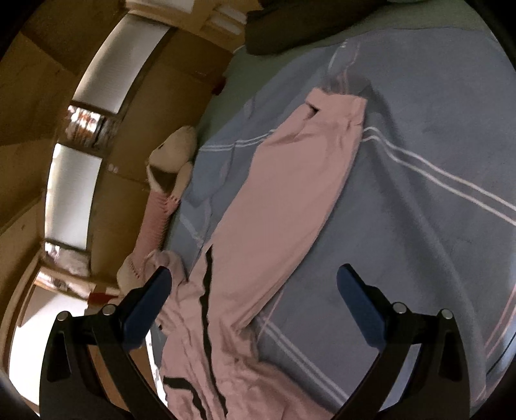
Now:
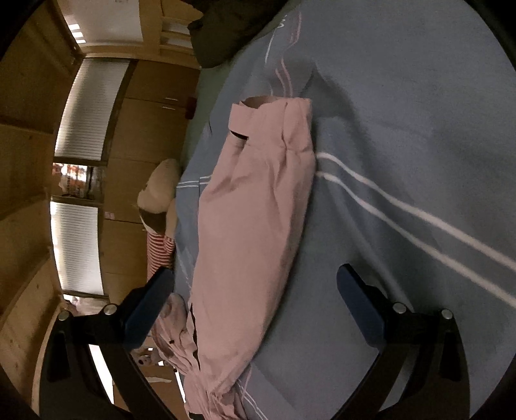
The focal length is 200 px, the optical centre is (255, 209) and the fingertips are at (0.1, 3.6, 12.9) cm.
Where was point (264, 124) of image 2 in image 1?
[335, 105]
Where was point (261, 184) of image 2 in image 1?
[324, 139]
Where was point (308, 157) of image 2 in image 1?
[360, 129]
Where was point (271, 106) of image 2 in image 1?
[342, 96]
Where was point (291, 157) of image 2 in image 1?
[352, 126]
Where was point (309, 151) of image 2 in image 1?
[361, 125]
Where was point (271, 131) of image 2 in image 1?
[340, 109]
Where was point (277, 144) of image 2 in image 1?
[344, 117]
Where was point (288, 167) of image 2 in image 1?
[350, 130]
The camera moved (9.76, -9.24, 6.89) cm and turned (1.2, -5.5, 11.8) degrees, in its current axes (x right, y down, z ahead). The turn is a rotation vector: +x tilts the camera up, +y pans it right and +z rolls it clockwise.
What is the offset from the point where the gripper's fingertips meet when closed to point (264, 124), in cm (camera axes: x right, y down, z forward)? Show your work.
Match in image 1: (335, 105)
Lens distortion: too large to triangulate
Depth by eye ≈ 16.3 cm
Right of the camera ≈ 0.8 cm
Down from the camera ≈ -7.4 cm
Offset = (right, down, depth) − fingertips = (0.8, -7.4, 16.3) − (0.1, 3.6, 12.9) = (0.7, -11.0, 3.4) cm
Between the fingers? no
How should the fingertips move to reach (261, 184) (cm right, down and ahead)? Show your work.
Match in image 1: (324, 139)
Lens distortion: too large to triangulate
Depth by eye ≈ 17.0 cm
Right of the camera = (x − centre x) × depth ÷ focal length = (261 − 255) × 17.0 ÷ 200 = 0.5 cm
Down from the camera = (y − centre y) × depth ÷ focal length = (184 − 209) × 17.0 ÷ 200 = -2.1 cm
Offset = (right, down, depth) − fingertips = (0.5, -2.1, 17.0) − (0.1, 3.6, 12.9) = (0.4, -5.7, 4.1) cm
Between the fingers? no
